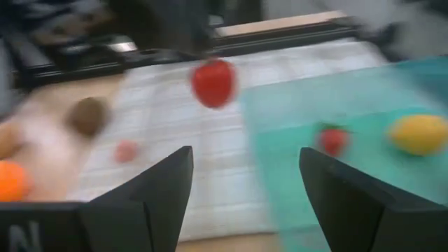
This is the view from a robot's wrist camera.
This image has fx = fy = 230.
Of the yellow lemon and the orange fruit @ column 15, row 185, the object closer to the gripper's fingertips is the yellow lemon.
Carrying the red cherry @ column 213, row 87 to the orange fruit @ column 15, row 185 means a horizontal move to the left in the frame.
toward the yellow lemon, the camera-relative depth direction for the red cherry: farther
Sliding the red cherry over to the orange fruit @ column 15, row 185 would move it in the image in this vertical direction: down.
